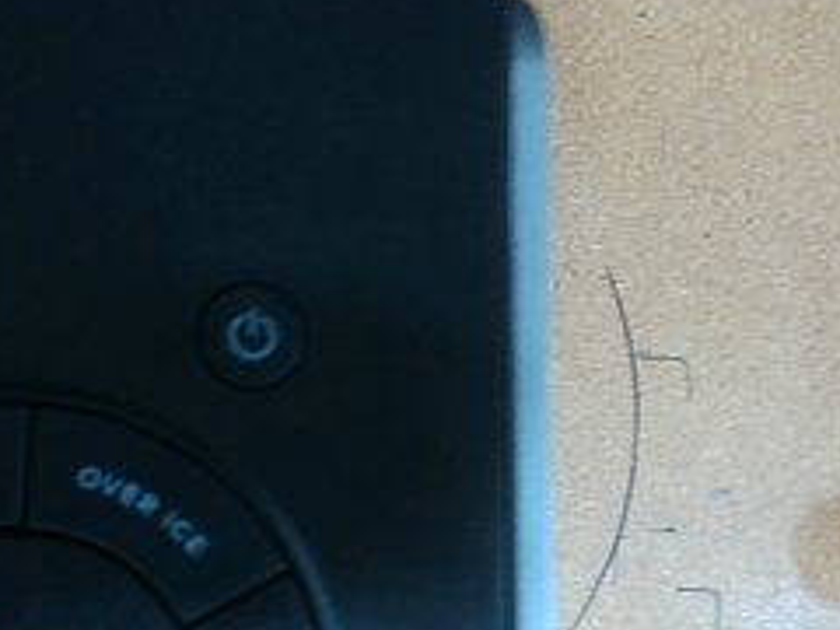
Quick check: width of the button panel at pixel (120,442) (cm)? roughly 1.2cm
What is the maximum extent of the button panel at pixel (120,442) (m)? roughly 0.028m
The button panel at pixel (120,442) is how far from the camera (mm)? roughly 115mm
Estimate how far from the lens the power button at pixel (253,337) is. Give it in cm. roughly 12.0cm
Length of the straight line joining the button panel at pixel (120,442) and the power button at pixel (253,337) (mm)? roughly 19mm
